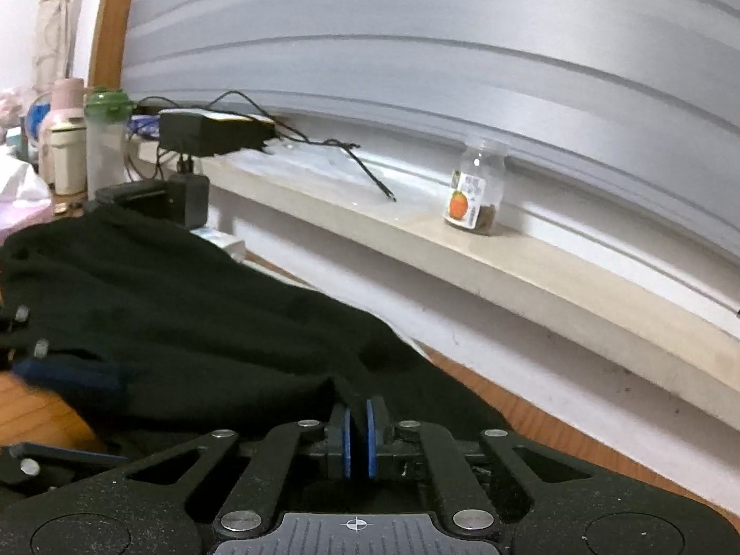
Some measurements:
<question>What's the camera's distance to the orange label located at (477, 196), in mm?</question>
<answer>314</answer>
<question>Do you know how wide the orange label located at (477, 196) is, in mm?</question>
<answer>28</answer>
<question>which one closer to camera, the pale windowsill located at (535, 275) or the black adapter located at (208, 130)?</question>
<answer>pale windowsill</answer>
